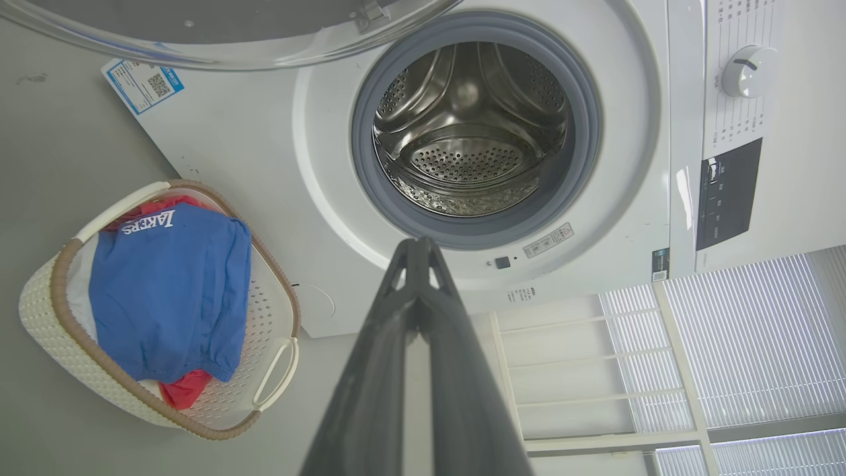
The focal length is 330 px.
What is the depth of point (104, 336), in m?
0.35
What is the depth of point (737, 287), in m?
1.52
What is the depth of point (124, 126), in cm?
48.4
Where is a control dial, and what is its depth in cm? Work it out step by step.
Location: (747, 69)
Endpoints: (744, 97), (752, 45)
Size in the image = sqrt((752 - 744)^2 + (97 - 45)^2) = 53 px
Real size ≈ 5.7 cm
Depth = focal length * real size / size in the image = 330 * 5.7 / 53 = 35.5 cm
